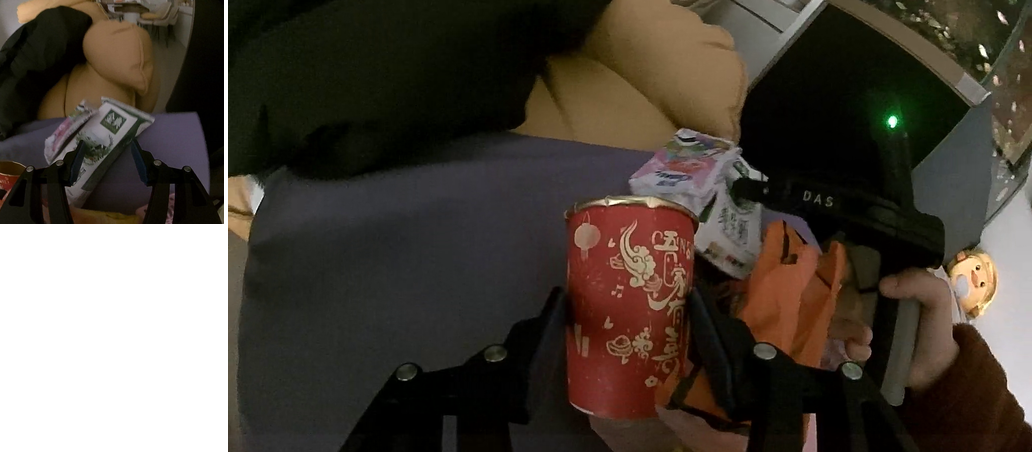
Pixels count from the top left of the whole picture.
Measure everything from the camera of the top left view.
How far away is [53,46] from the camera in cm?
23.4

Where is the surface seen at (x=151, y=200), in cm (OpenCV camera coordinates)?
(2.3, 4.9, 4.1)

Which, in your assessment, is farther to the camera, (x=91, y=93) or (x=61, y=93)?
(x=61, y=93)

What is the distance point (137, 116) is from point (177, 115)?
0.267 feet

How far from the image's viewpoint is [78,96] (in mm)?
265

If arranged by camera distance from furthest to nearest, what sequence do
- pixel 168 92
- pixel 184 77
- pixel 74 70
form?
pixel 168 92
pixel 184 77
pixel 74 70

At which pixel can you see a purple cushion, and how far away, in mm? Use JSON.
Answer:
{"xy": [168, 137], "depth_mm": 141}

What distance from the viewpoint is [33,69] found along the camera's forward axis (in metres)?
0.201

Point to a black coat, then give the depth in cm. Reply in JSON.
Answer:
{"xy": [22, 69], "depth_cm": 19.8}

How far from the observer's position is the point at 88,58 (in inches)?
11.21

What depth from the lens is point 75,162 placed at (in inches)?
3.13

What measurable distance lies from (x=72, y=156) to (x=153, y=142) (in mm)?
111

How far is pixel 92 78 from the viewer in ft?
0.901

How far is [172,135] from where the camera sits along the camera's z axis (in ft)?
0.464

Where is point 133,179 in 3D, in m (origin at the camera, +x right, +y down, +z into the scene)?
(0.030, 0.089, 0.119)

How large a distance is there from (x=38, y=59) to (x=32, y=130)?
194mm

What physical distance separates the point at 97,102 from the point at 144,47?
0.155 meters

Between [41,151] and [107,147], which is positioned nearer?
[107,147]

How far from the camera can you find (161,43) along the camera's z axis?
1.554 m
